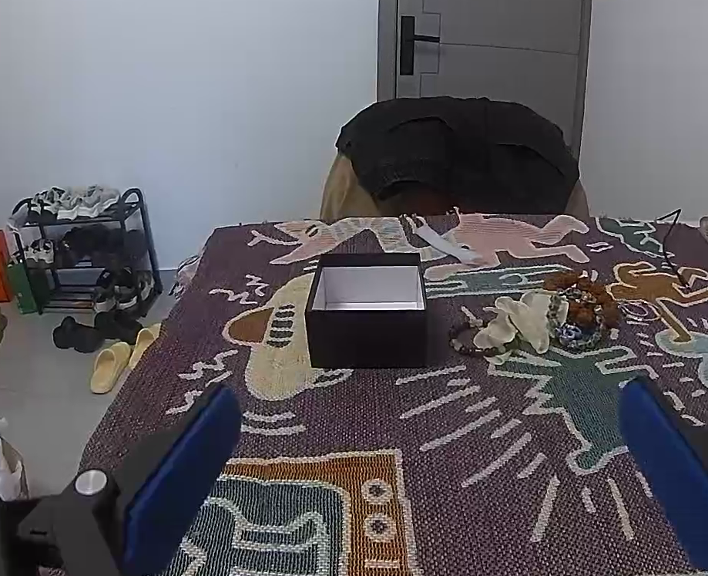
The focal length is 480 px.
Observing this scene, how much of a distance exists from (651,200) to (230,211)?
5.490 ft

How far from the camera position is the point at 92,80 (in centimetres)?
167.3

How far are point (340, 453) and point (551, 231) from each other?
19.78 inches

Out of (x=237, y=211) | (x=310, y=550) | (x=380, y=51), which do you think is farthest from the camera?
(x=237, y=211)

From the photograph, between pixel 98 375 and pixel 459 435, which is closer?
pixel 459 435

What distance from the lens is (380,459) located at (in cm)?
32.5

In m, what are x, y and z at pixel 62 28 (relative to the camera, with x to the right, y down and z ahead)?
(-1.335, -1.057, 1.544)

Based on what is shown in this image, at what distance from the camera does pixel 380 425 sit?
359mm

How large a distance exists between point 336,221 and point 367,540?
1.635 feet

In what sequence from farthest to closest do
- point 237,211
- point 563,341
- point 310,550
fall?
1. point 237,211
2. point 563,341
3. point 310,550

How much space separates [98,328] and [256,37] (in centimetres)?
132.0

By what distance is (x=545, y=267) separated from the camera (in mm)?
581

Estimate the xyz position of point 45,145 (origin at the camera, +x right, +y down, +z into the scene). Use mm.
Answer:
(-1466, -602, 1790)

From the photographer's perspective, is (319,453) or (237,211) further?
(237,211)

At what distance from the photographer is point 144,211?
194.0 cm

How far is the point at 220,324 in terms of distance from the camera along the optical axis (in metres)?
0.493

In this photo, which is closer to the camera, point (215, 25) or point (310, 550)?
point (310, 550)

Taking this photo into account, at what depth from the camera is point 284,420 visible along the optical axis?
14.47 inches

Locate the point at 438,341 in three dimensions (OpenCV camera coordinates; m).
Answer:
(0.081, 0.053, 0.454)

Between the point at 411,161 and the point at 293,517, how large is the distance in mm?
669

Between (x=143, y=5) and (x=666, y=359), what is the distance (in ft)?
6.719

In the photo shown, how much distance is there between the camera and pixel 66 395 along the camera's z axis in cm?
147.1

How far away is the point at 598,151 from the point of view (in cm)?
169.5
